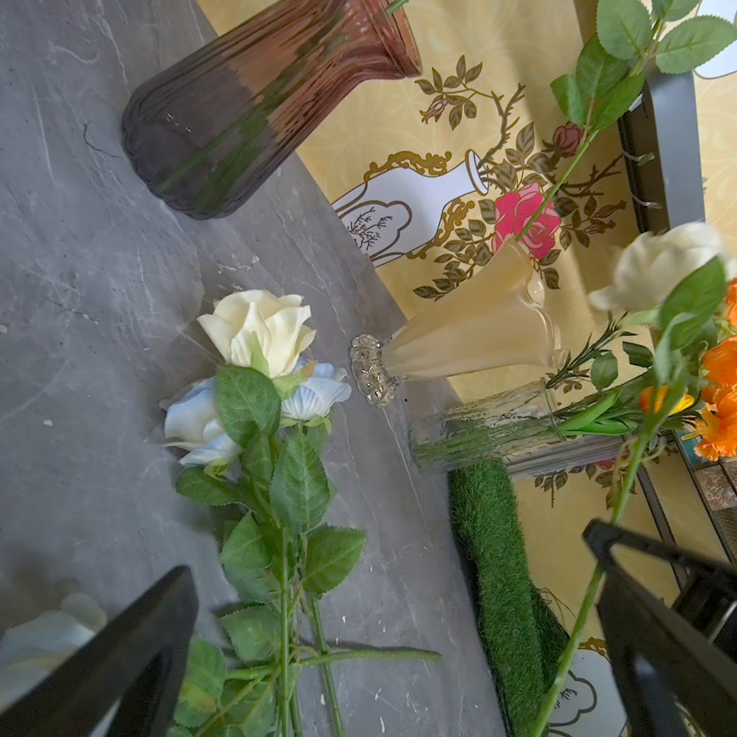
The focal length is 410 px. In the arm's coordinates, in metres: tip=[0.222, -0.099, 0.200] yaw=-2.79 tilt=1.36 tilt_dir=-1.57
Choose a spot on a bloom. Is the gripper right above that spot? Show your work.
Bloom: at (255, 318)
Going straight down, the gripper lands at: (19, 648)
Offset right in the picture ≈ 0.029 m
Offset up in the picture ≈ 0.174 m
Picture right, in the arm's axes = (cos(yaw), sin(yaw)) = (cos(-2.79), sin(-2.79)) = (-0.939, -0.344)
Picture up, in the arm's axes = (-sin(yaw), cos(yaw)) = (0.344, -0.939)
Move = offset right × picture right + offset up × picture up = 0.029 × (-0.939, -0.344) + 0.174 × (0.344, -0.939) = (0.033, -0.173) m
Goal = tip + move = (0.222, -0.099) + (0.033, -0.173) = (0.255, -0.272) m
Length of the move = √(0.033² + (-0.173)²) = 0.176 m
Lined up (within 0.02 m)? 0.176 ≥ 0.02, so no
